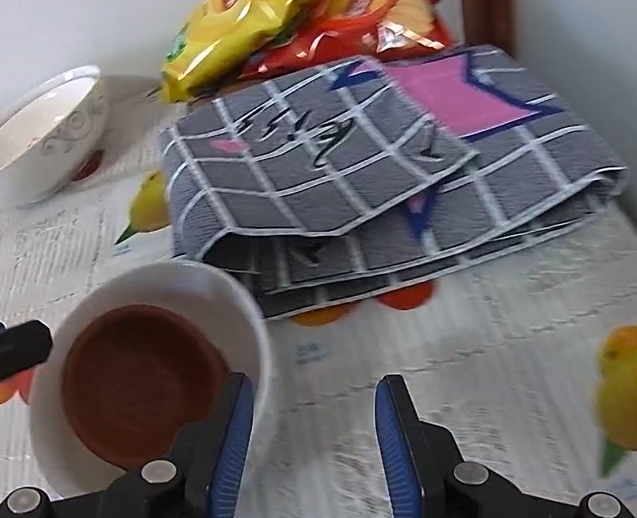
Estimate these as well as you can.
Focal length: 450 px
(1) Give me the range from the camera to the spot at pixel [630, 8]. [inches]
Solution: 10.7
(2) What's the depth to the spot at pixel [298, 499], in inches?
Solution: 7.2
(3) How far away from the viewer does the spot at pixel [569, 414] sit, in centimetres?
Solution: 17.6
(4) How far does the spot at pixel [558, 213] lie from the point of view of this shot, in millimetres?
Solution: 219
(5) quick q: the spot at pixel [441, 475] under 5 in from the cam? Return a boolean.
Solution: true
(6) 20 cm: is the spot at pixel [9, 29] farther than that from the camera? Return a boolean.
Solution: true
